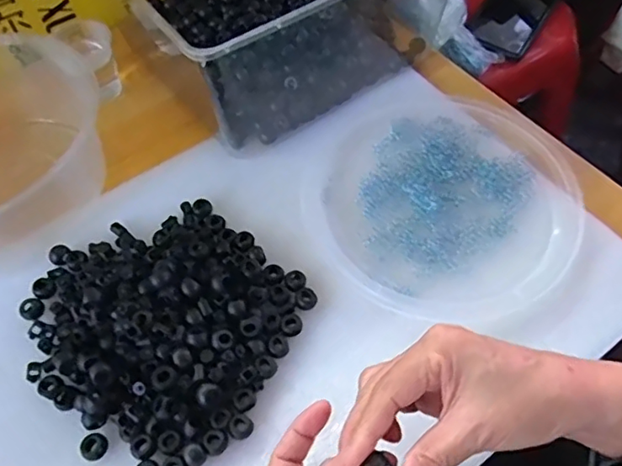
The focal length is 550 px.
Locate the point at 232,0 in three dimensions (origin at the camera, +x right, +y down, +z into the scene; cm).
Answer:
(-8.7, -25.9, 61.3)

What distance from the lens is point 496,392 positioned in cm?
28.9

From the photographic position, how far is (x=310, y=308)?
0.45 meters

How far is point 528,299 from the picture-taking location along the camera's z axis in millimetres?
446

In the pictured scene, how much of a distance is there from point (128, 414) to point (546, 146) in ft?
1.42

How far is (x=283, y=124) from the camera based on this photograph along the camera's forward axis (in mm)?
550

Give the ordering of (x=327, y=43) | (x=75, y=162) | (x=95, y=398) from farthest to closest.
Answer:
(x=327, y=43) → (x=75, y=162) → (x=95, y=398)

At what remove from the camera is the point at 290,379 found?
43.2 centimetres

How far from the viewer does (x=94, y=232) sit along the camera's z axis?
1.646 ft

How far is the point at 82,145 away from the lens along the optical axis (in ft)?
1.72

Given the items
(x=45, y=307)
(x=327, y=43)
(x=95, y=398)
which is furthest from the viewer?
(x=327, y=43)

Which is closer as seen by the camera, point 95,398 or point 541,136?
point 95,398

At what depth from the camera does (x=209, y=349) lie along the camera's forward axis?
417 mm

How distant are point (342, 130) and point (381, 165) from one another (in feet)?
0.20

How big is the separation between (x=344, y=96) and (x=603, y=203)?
0.28m

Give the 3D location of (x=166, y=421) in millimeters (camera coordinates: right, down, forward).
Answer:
(-105, 136, 400)

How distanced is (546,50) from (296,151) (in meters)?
0.42

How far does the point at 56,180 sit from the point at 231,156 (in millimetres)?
163

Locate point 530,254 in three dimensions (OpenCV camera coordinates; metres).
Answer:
(0.188, 0.018, 0.469)

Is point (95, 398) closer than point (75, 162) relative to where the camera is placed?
Yes

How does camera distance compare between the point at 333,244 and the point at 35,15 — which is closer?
the point at 333,244

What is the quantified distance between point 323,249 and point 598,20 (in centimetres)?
66.4

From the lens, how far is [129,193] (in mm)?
529
